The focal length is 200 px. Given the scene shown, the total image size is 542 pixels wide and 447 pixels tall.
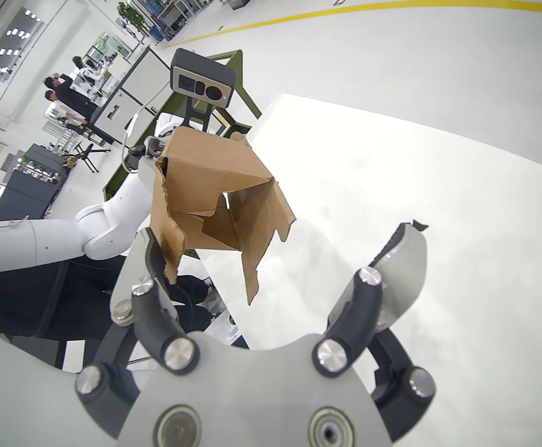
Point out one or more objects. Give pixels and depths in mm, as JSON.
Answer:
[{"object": "carton", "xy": [211, 191], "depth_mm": 153}]

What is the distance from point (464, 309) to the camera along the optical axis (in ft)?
0.888

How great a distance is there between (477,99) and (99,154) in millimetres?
4375

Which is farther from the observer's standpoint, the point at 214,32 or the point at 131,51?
the point at 131,51

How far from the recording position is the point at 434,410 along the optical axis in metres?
0.246

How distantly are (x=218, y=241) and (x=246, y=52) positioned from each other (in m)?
2.711

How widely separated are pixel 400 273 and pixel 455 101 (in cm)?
134.6

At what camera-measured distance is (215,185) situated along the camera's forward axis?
0.151 meters

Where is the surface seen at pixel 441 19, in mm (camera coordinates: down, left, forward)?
(-1193, -1105, 1105)

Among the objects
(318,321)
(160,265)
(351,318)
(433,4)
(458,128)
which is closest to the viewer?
(351,318)

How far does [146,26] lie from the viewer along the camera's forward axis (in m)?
3.725

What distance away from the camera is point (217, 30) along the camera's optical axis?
9.739 ft

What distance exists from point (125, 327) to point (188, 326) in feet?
3.146

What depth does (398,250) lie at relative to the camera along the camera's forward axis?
82 mm

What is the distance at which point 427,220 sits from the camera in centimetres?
33.8

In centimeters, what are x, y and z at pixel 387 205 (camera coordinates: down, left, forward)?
(-1.1, -23.8, 38.4)

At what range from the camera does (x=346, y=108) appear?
0.513m

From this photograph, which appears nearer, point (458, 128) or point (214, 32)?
point (458, 128)
